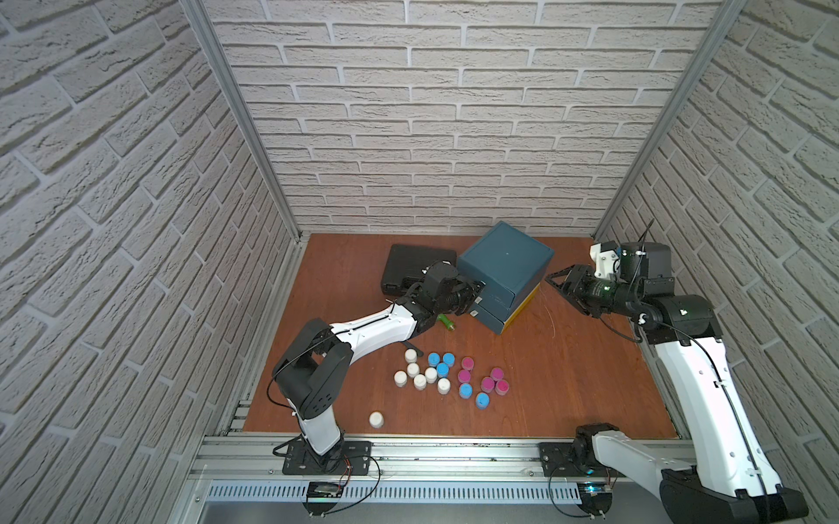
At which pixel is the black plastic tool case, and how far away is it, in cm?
(398, 260), 108.8 cm
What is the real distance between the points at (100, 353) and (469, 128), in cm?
95.9
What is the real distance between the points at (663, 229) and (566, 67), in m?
0.535
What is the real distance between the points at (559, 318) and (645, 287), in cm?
54.7
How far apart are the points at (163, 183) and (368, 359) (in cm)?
62.9
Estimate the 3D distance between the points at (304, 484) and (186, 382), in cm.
35.5
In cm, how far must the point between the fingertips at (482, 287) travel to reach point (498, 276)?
5.2
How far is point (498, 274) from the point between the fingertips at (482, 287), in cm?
5.4
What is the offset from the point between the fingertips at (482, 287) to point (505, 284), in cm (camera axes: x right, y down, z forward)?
5.2, -1.0, -4.2
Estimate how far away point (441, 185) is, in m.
1.100
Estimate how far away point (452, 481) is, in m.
0.731
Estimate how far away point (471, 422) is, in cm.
81.4
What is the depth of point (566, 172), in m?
1.060
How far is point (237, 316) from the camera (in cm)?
90.2
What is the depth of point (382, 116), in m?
0.911
